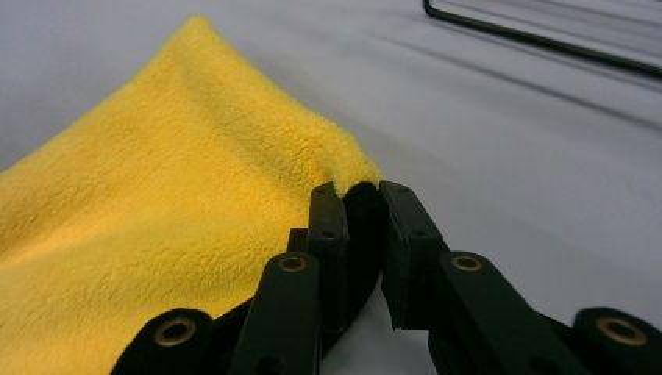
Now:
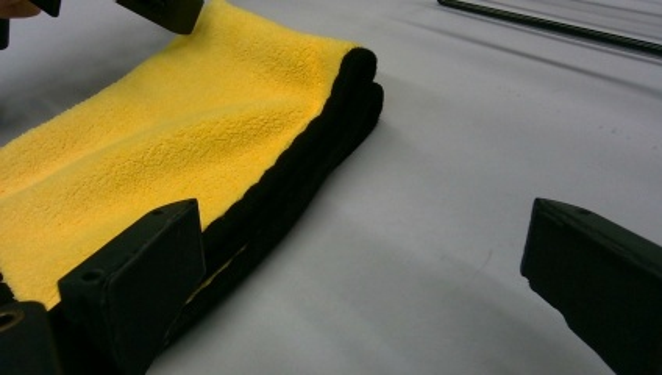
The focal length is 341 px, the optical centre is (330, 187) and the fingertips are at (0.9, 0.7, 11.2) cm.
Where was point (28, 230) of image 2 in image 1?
out of view
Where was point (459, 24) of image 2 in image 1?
[453, 43]
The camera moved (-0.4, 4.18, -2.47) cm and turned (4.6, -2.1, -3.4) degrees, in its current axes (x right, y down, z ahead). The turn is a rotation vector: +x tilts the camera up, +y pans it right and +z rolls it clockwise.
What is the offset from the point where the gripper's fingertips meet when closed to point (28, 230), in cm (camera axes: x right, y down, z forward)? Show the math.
In image 1: out of view, so can't triangulate
Estimated depth: about 15.3 cm
Right of the camera: about -13.7 cm
Down from the camera: about 2.0 cm
Offset = (right, down, depth) - fingertips = (-13.7, 2.0, 15.3) - (0.9, 0.7, 11.2) = (-14.6, 1.3, 4.1) cm
Between the fingers? no
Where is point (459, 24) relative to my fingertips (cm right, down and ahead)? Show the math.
In image 1: (453, 43)
Lens distortion: small
Without the rotation = (453, 43) rotated by (-4.6, 2.1, 3.4) degrees = (471, 80)
Parallax in y = 80 - 24 = 56 px
Pixels from centre = 80 - 187 = -107 px
Depth = (focal length * move down - pixels from centre * move ahead) / parallax = (341 * 4.18 - (-107) * (-2.47)) / 56 = (1425.38 - 264.29) / 56 = 1161.09 / 56 = 20.7 cm
Right of the camera = (x - centre x) * depth / focal length = (459 - 330) * 20.7 / 341 = 7.8 cm
Down from the camera = (y - centre y) * depth / focal length = (24 - 187) * 20.7 / 341 = -9.9 cm
Offset = (right, down, depth) - fingertips = (7.8, -9.9, 20.7) - (0.9, 0.7, 11.2) = (6.9, -10.6, 9.5) cm
Between the fingers? no
